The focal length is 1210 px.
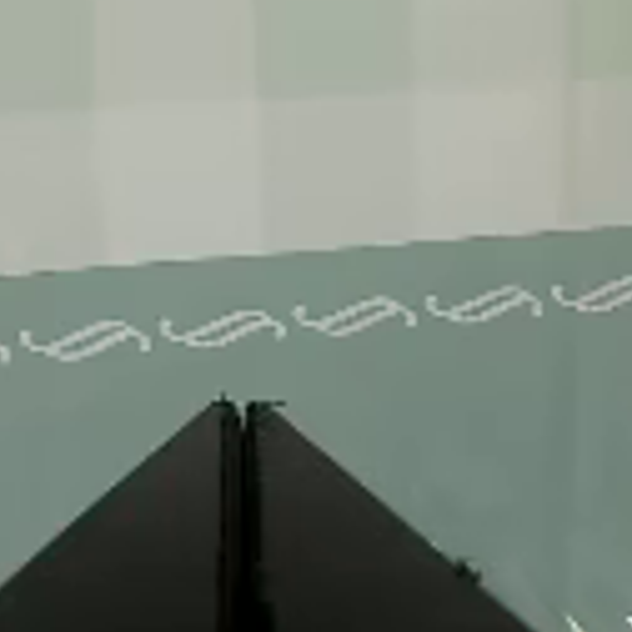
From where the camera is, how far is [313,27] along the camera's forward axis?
0.30 metres

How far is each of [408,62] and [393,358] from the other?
0.08m

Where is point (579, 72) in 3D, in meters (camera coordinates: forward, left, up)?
(0.312, -0.068, 0.063)

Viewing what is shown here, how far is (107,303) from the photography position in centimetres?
30.4

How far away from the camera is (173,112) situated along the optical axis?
11.59 inches

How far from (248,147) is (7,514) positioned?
0.374 ft

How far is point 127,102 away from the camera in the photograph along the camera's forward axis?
292mm

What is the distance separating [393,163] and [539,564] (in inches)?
4.89

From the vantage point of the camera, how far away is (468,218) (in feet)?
1.04

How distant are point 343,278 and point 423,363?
0.03 m

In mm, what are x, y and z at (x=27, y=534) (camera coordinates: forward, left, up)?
(316, 76, -57)

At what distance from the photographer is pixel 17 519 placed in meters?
0.31

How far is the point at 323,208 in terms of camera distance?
1.013ft

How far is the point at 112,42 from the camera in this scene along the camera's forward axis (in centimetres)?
28.7

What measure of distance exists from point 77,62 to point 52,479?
0.354 ft

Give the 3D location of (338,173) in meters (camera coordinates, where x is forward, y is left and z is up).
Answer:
(0.307, -0.006, 0.037)

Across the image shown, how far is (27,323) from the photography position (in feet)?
0.99

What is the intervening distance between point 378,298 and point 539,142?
0.06 meters
